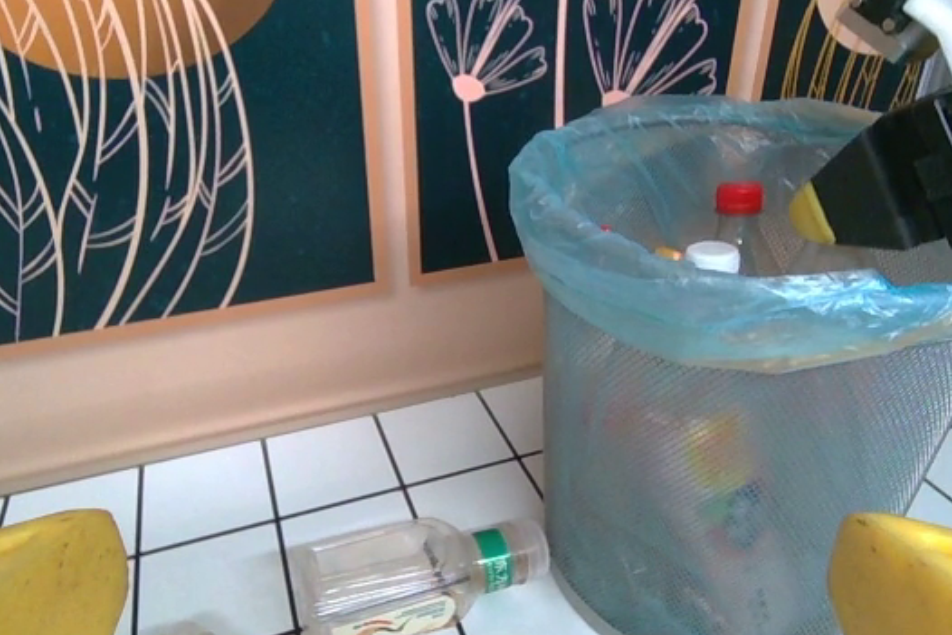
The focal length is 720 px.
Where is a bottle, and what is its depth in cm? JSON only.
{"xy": [380, 585], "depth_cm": 44.5}
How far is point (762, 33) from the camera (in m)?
0.664
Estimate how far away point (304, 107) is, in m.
0.552
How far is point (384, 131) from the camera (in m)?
0.583
